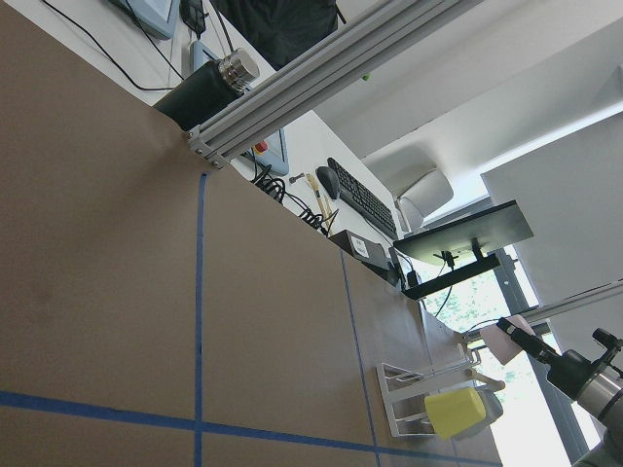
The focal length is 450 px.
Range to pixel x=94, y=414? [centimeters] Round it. In this image, the depth of pixel x=94, y=414 is roughly 38 cm.
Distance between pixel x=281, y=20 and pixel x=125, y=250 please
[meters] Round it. Pixel x=281, y=20 and pixel x=125, y=250 are 1.33 m apart.
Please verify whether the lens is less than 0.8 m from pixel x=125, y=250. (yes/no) Yes.
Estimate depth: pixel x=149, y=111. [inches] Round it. The depth of pixel x=149, y=111 is 24 in.
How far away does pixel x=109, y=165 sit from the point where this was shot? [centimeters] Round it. The distance from the camera to pixel x=109, y=165 is 51 cm.
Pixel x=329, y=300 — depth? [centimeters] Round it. The estimated depth of pixel x=329, y=300 from the camera is 83 cm.
